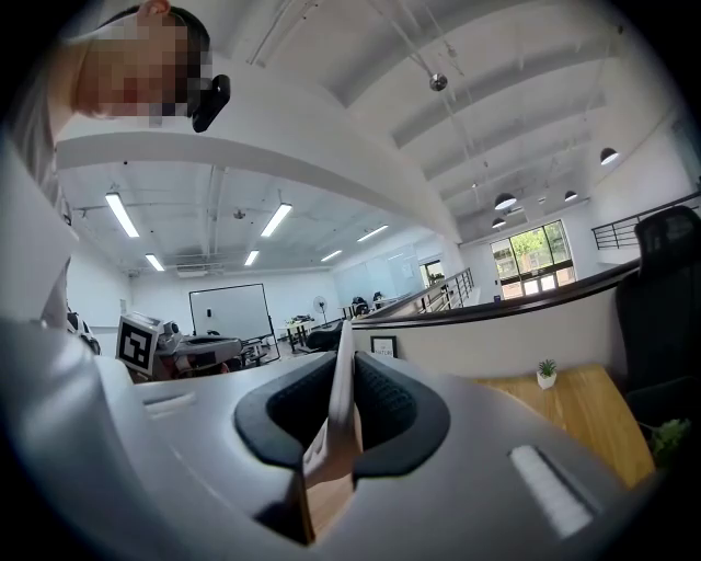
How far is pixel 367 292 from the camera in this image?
643.6 centimetres

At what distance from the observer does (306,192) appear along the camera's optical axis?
346.1cm

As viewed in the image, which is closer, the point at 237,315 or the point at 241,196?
the point at 237,315

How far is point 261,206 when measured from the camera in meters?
3.430

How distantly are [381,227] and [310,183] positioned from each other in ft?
13.412

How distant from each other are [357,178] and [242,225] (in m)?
3.799

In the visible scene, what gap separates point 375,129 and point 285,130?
7.009ft

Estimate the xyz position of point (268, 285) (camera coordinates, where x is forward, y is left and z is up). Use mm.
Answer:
(5637, 2928, -297)

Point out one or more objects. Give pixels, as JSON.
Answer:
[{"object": "calculator", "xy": [341, 378]}]

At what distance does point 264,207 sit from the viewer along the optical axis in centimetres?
351.8

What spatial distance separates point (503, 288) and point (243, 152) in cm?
868.7

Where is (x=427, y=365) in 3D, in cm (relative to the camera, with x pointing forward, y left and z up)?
(67.3, -36.0, -40.9)

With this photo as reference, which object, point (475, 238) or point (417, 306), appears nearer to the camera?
point (417, 306)

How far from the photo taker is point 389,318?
0.929m

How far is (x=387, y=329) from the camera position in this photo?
0.823 m

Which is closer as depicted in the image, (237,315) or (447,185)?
(237,315)

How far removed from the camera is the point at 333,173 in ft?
4.005

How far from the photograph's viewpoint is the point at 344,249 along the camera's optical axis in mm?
6665
